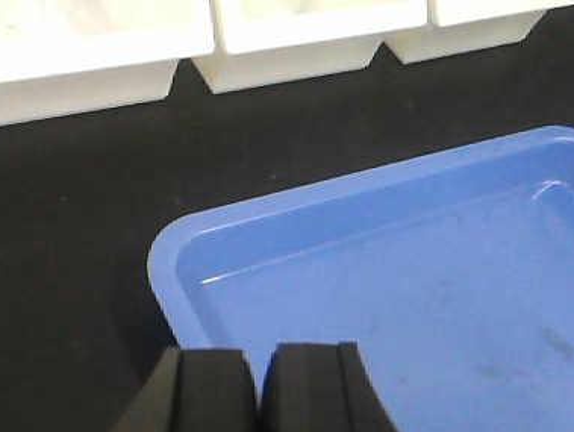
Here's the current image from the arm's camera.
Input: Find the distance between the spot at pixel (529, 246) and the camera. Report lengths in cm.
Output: ~46.7 cm
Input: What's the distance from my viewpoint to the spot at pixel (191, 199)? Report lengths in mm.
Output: ~428 mm
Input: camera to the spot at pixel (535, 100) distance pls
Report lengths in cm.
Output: ~57.9 cm
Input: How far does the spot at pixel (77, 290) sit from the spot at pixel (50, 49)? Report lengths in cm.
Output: ~12.6 cm
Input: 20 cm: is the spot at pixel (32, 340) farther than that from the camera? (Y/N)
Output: Y
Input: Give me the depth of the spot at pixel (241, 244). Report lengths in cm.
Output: ~39.2 cm
